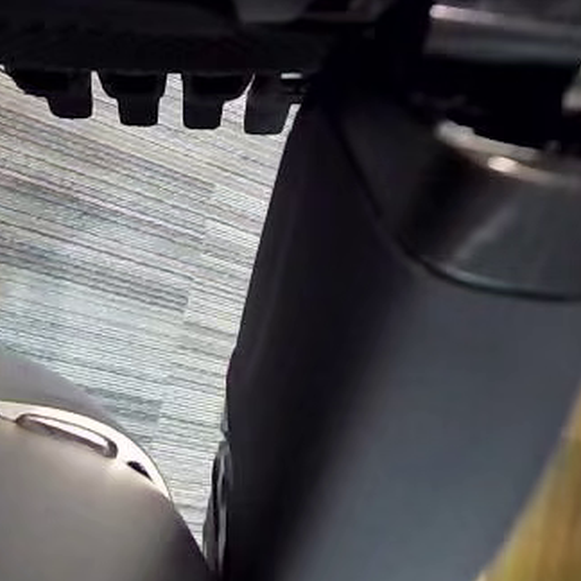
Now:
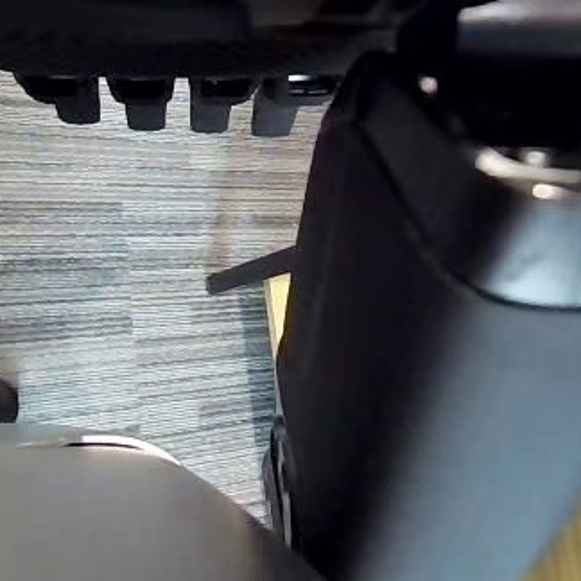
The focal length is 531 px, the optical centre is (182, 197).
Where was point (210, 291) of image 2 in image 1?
hidden
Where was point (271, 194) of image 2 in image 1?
hidden
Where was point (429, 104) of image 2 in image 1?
on the gripper
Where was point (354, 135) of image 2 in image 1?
on the gripper
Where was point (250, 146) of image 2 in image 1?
hidden
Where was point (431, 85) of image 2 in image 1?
on the gripper
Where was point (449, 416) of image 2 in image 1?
moved
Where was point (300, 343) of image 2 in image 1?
on the gripper
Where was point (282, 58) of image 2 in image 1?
on the gripper
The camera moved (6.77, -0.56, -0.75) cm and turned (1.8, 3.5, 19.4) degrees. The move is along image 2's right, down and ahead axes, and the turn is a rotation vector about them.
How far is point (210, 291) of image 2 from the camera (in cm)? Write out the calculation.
Match in image 1: hidden, so can't triangulate
Estimated depth ≈ 61.0 cm
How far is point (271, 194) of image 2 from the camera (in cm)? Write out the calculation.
Match in image 1: hidden, so can't triangulate
Estimated depth ≈ 66.1 cm
